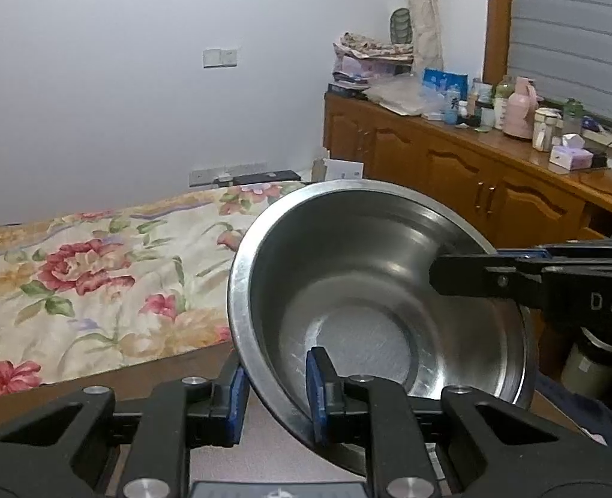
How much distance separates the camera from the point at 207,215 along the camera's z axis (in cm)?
133.6

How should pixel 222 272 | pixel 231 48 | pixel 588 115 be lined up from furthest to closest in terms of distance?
pixel 231 48 → pixel 588 115 → pixel 222 272

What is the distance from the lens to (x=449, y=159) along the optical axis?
1.596 meters

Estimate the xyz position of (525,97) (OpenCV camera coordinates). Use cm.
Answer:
(82.4, -56.3, 146.3)

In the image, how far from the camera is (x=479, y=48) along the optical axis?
1.789 metres

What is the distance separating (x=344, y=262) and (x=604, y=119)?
1.705 m

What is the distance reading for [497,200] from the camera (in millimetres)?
1423

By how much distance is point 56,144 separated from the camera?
67.99 inches

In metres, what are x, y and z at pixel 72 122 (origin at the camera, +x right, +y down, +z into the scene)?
(-1.020, -0.565, 1.728)

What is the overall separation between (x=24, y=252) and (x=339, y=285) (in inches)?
46.62

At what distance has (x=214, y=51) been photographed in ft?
6.279

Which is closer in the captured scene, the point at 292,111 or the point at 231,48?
the point at 231,48

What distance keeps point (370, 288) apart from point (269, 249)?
0.188 feet

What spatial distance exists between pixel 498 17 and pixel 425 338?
195.6 cm

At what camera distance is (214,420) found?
95mm

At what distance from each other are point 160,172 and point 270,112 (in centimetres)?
62.5

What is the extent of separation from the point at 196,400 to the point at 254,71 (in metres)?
2.157

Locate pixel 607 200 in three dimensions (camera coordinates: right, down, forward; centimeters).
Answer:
(85.4, -13.9, 105.4)

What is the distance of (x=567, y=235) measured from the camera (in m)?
1.197

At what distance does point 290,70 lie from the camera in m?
2.132

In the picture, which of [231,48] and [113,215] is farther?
[231,48]

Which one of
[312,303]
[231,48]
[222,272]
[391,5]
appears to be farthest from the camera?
[391,5]

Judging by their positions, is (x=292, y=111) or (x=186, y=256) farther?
(x=292, y=111)
